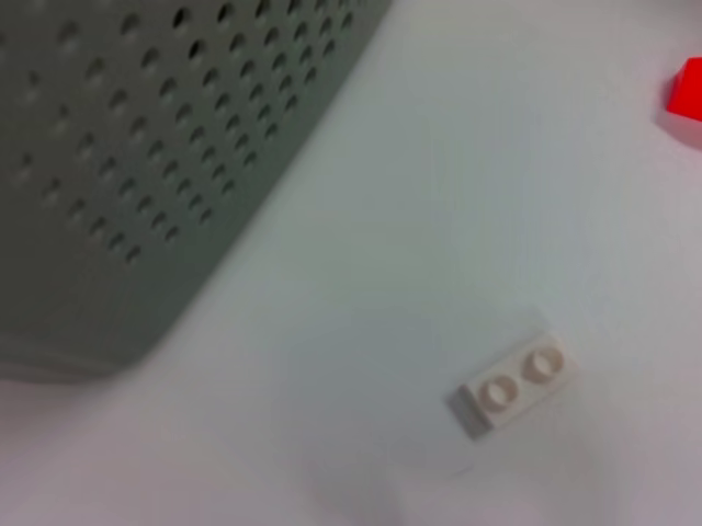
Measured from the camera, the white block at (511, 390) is 20 cm away.
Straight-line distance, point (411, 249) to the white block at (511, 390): 5 cm.
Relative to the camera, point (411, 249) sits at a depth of 22 cm.
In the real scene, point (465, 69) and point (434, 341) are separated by 10 cm, point to point.
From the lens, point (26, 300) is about 14 cm away.
